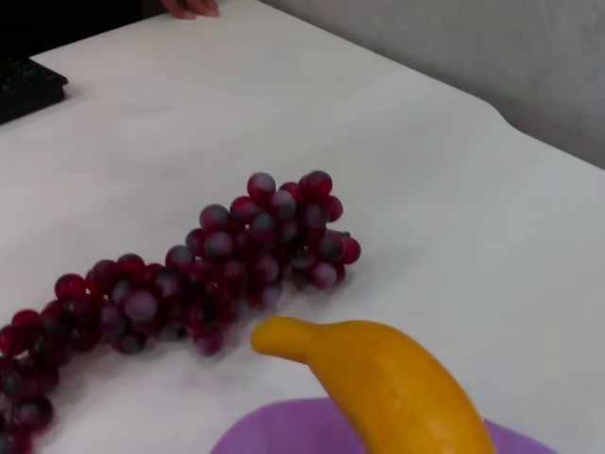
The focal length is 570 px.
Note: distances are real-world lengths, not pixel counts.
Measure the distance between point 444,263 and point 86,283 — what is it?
9.52 inches

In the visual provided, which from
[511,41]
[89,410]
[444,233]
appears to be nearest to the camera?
[89,410]

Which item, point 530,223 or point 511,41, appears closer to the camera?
point 530,223

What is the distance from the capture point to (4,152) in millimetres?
499

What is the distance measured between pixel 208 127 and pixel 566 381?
1.197ft

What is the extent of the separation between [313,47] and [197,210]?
0.998ft

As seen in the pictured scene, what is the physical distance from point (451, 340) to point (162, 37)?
500 millimetres

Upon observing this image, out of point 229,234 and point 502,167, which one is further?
point 502,167

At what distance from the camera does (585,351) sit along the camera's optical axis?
0.360m

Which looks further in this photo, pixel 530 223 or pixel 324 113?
pixel 324 113

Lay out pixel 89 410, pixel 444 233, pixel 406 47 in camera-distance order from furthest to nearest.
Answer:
1. pixel 406 47
2. pixel 444 233
3. pixel 89 410

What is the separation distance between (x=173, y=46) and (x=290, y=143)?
9.13 inches

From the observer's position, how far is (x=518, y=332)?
0.370m

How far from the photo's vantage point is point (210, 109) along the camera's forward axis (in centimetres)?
56.0

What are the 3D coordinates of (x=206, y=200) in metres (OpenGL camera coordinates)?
(-0.082, 0.023, -0.459)

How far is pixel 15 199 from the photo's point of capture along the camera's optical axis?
45.4 centimetres

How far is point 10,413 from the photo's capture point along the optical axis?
12.06 inches

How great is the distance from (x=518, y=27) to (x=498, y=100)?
7.4cm

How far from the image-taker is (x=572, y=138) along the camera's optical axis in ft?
1.743

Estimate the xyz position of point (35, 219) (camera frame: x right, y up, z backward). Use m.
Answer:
(-0.206, 0.006, -0.436)

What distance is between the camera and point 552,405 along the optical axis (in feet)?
1.089

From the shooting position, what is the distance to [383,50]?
0.652 metres

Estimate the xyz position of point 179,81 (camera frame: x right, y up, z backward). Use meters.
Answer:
(-0.135, 0.152, -0.598)
